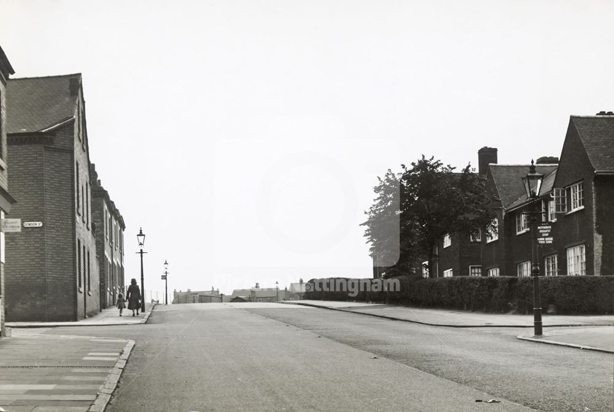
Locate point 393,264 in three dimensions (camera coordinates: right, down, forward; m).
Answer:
(4.78, 3.19, 42.91)

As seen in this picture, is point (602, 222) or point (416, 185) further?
point (416, 185)

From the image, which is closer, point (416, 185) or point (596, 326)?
point (596, 326)

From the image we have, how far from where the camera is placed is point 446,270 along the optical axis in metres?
55.5

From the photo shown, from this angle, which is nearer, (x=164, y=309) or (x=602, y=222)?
(x=602, y=222)

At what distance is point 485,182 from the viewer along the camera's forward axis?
4647 cm

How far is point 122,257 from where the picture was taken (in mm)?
73250

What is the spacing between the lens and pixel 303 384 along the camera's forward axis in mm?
10781

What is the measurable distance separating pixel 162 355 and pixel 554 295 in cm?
1781

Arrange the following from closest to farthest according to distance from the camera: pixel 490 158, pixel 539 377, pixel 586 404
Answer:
pixel 586 404
pixel 539 377
pixel 490 158

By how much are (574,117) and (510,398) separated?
2932cm

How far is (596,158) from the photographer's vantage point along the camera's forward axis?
34.3 metres

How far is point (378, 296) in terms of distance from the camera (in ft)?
147

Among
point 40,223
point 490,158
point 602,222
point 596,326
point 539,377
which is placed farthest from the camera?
point 490,158

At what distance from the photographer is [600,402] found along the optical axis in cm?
905

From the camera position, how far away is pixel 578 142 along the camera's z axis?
35531mm

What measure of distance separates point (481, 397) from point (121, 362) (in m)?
6.93

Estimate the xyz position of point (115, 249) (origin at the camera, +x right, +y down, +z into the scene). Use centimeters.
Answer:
(-1531, 347, 6247)

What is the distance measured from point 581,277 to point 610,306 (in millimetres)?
1411

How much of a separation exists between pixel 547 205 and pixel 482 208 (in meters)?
3.19

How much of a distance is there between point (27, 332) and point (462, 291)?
18.3 m

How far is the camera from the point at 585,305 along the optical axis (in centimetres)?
2800

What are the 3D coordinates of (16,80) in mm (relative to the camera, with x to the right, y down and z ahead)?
(-12642, -5445, 34000)
